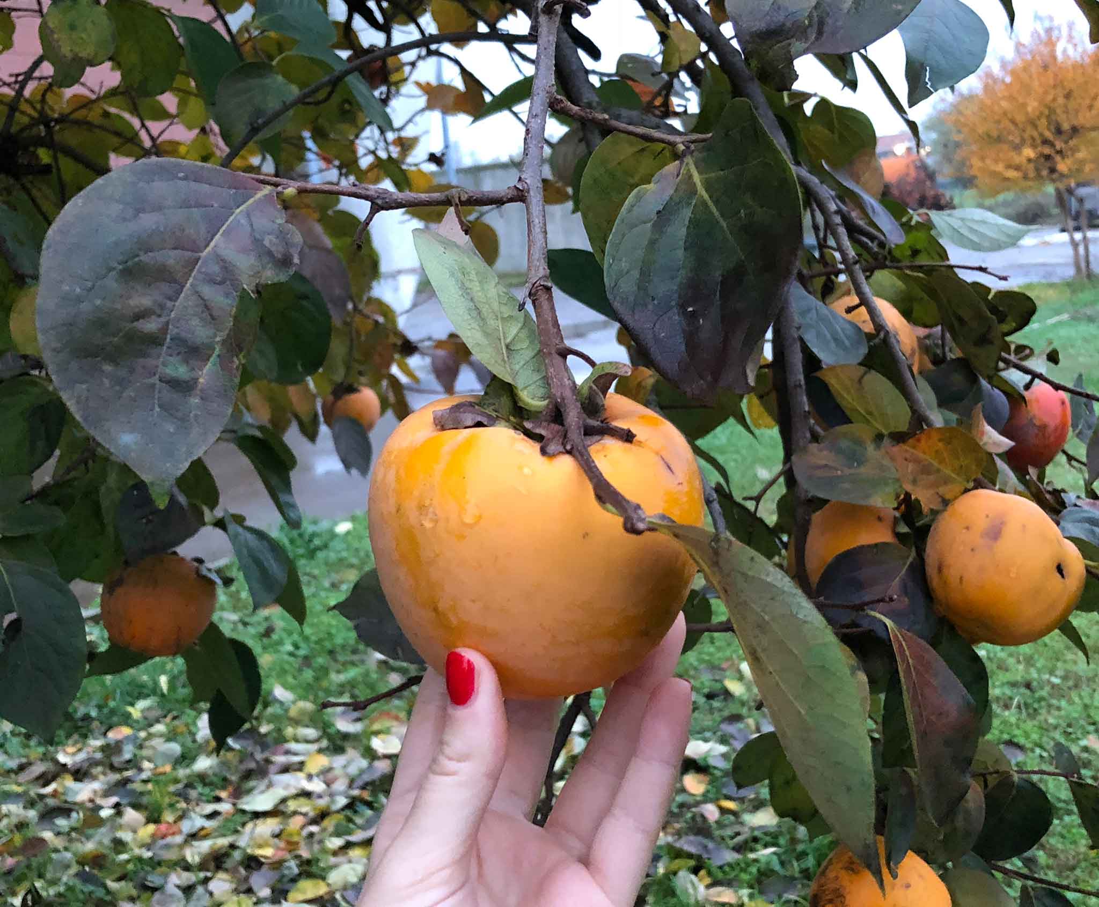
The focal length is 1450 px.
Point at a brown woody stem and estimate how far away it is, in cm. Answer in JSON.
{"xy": [864, 291], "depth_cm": 52.6}
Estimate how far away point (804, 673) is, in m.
0.356
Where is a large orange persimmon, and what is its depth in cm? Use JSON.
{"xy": [531, 548], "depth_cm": 38.6}
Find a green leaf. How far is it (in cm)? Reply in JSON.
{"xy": [795, 681], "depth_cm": 35.7}
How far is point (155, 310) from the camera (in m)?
0.380
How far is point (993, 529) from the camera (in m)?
0.475
